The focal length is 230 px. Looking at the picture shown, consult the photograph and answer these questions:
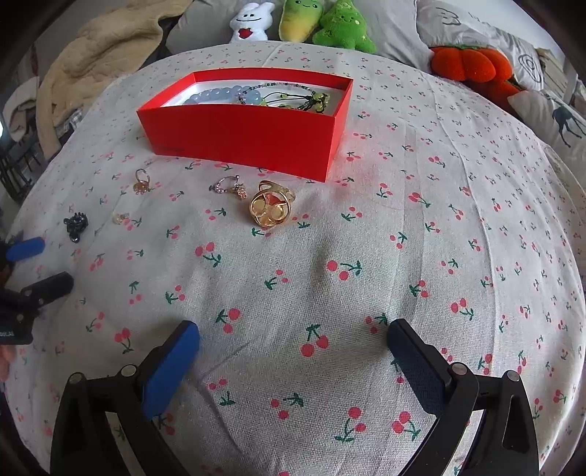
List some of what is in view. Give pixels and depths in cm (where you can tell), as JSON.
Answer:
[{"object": "silver earring", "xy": [231, 185], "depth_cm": 15.6}, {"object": "deer-print pillow", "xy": [560, 117]}, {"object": "large gold ring", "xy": [269, 207]}, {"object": "small gold ring", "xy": [140, 182]}, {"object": "tiny gold stud", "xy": [118, 218], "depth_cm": 14.0}, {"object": "orange pumpkin cushion", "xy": [472, 64]}]

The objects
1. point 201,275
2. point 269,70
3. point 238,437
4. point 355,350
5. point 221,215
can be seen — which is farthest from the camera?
point 269,70

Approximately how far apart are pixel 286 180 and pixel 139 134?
0.679 ft

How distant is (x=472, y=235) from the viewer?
0.132 meters

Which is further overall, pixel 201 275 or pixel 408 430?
pixel 201 275

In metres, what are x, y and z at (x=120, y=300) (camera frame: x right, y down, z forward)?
(-0.106, 0.026, 0.106)

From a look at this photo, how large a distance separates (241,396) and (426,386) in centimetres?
7.5

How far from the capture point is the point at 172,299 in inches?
4.36

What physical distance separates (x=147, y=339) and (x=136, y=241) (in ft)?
0.234

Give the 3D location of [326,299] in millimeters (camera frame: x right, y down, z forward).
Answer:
(16, 21, 112)

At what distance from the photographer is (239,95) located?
0.145 metres

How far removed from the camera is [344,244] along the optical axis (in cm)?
12.7

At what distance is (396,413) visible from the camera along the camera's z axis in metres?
0.077

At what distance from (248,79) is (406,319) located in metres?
0.248

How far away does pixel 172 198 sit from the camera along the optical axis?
0.149 meters

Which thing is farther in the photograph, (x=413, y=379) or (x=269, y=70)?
(x=269, y=70)

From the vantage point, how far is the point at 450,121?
24.1cm

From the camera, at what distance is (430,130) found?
8.44 inches
